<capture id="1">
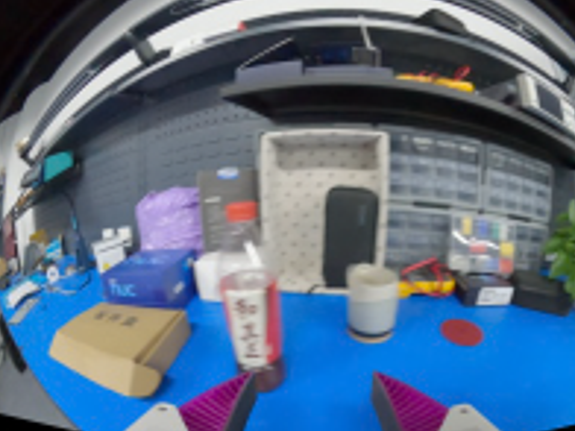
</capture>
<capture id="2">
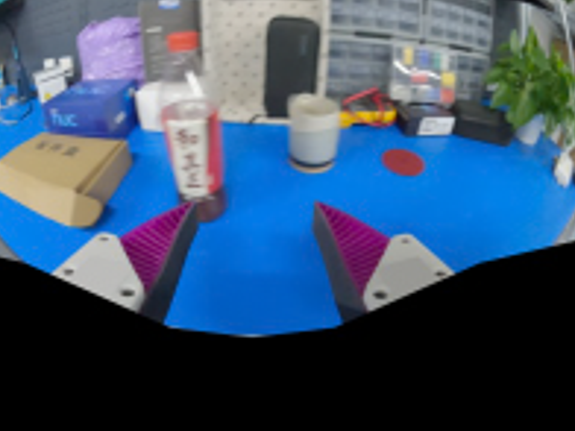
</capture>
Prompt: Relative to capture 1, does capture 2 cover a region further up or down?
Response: Down

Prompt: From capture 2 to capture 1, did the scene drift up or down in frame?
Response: Down

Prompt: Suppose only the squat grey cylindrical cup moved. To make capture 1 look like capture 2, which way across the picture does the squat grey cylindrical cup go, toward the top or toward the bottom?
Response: Toward the top

